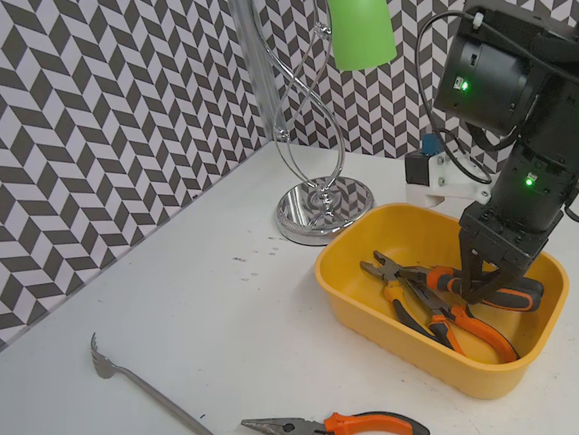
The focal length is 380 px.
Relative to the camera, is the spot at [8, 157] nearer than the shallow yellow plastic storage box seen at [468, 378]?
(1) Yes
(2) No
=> (2) No
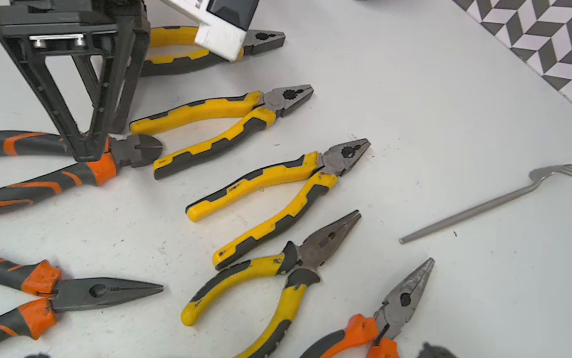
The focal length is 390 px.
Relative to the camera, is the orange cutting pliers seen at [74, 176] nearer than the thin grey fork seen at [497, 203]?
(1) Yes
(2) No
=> (1) Yes
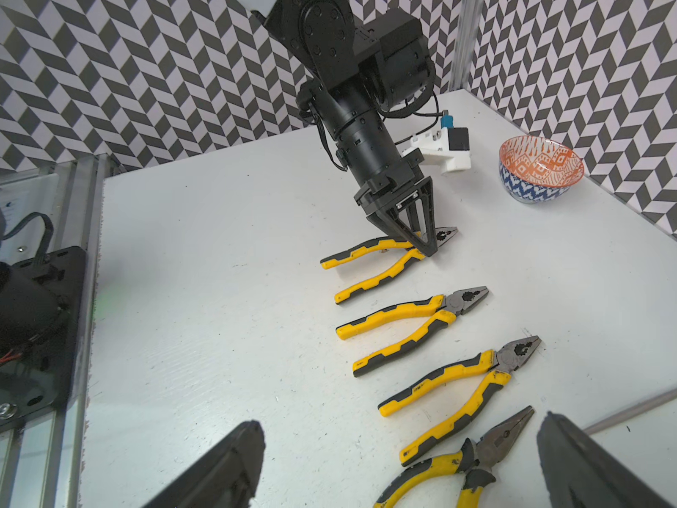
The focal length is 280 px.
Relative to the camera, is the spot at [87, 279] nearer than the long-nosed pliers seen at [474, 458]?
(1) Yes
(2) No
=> (2) No
